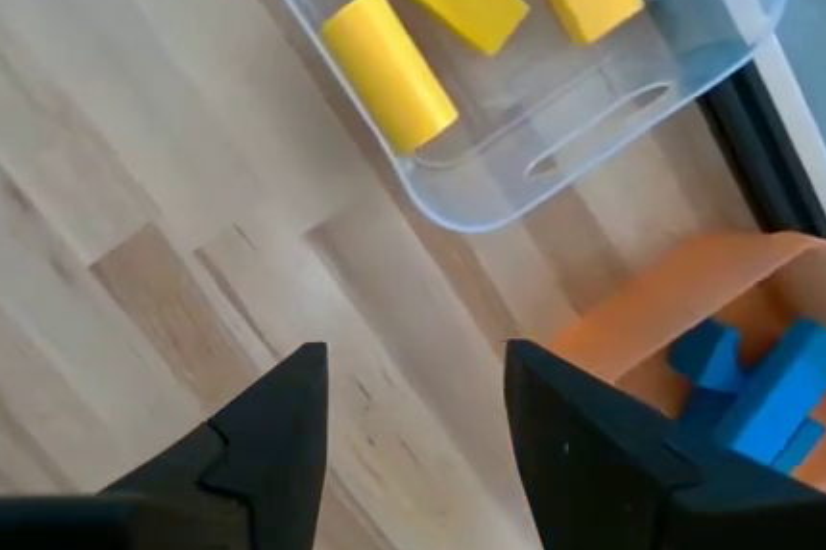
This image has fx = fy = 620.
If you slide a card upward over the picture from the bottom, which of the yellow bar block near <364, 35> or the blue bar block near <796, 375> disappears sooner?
The blue bar block.
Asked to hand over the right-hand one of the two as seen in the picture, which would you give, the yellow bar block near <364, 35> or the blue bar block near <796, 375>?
The blue bar block.
